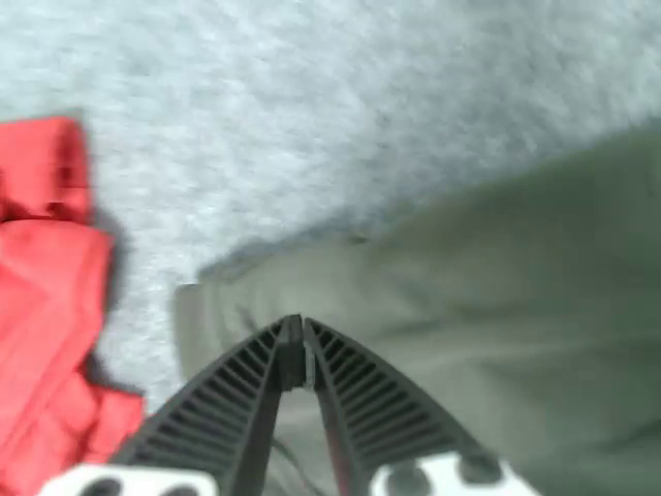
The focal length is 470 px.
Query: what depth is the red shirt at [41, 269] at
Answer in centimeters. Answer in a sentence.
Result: The red shirt at [41, 269] is at a depth of 19.3 cm.
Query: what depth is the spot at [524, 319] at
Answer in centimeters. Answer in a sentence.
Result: The spot at [524, 319] is at a depth of 18.6 cm.
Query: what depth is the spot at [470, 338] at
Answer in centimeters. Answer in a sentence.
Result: The spot at [470, 338] is at a depth of 19.0 cm.
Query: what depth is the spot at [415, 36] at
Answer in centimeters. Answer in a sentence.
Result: The spot at [415, 36] is at a depth of 18.7 cm.
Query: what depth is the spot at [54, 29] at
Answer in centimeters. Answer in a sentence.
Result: The spot at [54, 29] is at a depth of 21.2 cm.
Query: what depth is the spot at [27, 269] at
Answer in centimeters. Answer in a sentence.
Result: The spot at [27, 269] is at a depth of 19.3 cm.
